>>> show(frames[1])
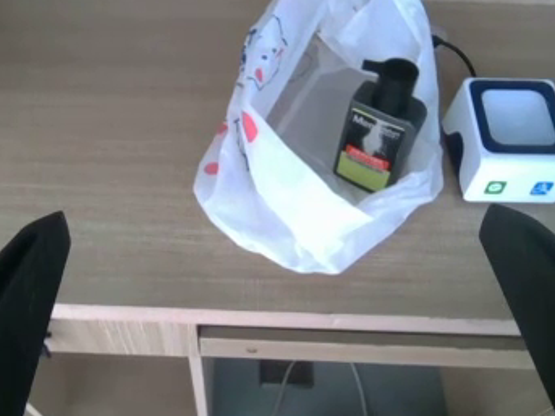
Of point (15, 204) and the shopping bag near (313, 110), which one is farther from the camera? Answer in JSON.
{"result": "shopping bag near (313, 110)"}
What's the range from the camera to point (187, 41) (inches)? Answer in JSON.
{"result_in": 26}
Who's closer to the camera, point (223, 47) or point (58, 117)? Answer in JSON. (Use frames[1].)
{"result": "point (58, 117)"}
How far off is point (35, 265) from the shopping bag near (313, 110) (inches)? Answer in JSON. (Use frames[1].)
{"result_in": 20}
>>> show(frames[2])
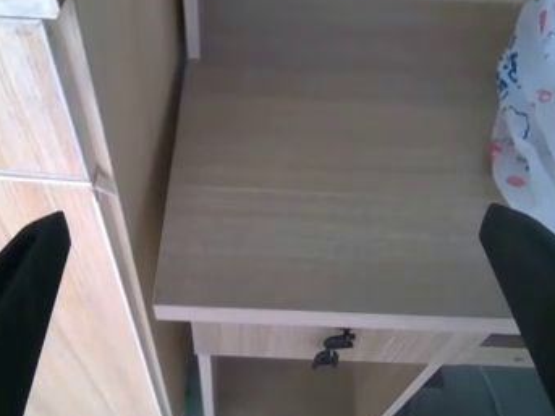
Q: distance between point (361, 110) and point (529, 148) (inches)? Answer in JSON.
{"result_in": 7}
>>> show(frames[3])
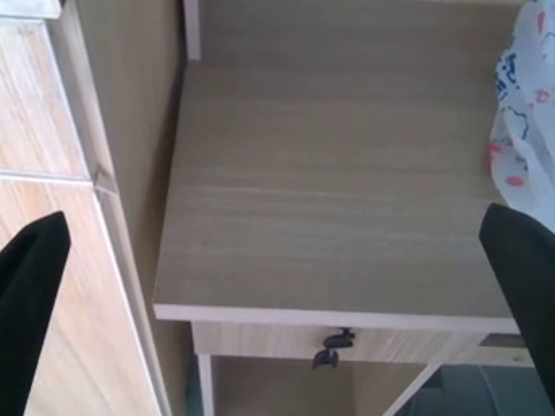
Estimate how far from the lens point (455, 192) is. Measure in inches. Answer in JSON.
{"result_in": 21}
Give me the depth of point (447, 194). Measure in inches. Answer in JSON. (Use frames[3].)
{"result_in": 21}
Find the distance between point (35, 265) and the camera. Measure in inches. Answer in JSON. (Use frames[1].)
{"result_in": 4}
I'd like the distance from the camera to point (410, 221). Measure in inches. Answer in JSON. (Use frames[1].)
{"result_in": 20}
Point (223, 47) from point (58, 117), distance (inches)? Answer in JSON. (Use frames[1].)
{"result_in": 8}
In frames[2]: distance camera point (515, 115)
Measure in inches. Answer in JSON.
{"result_in": 22}
